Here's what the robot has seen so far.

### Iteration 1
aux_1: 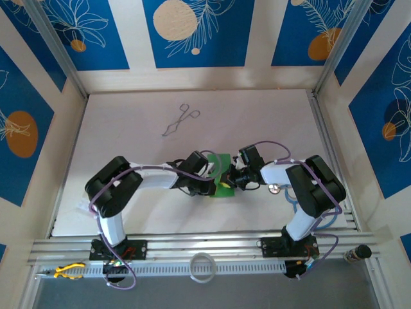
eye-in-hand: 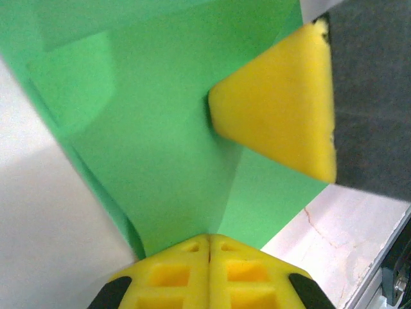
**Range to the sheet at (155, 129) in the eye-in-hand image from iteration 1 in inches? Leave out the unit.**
2.9


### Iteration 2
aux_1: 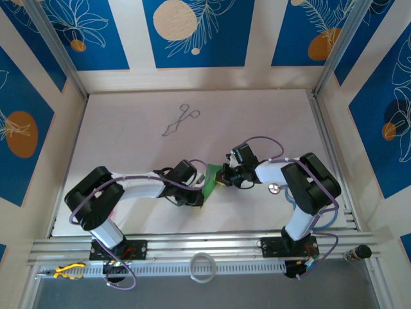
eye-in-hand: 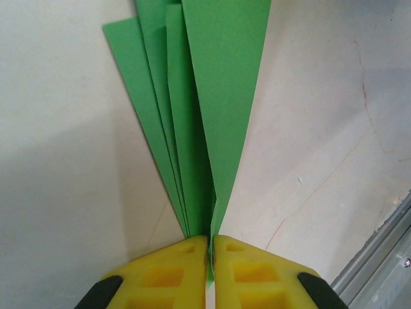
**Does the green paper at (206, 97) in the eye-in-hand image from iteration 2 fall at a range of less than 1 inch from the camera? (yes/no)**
no

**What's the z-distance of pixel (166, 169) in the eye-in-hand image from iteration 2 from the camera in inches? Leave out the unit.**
3.0

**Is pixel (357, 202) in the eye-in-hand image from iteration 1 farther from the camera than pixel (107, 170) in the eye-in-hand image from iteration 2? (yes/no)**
yes

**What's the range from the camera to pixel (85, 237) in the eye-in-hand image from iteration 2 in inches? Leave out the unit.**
2.7

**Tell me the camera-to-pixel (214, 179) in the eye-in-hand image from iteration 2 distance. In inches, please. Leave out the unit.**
3.3

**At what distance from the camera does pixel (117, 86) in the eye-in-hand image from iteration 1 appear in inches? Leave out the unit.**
2.5

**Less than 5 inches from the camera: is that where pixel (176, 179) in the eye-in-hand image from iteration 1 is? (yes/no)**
yes

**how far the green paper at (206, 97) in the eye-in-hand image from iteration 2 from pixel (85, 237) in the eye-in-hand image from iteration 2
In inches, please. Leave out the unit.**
2.0

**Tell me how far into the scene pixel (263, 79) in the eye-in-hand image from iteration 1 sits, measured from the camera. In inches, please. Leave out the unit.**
2.4

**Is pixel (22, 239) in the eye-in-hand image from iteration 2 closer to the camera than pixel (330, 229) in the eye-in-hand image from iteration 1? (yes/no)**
yes

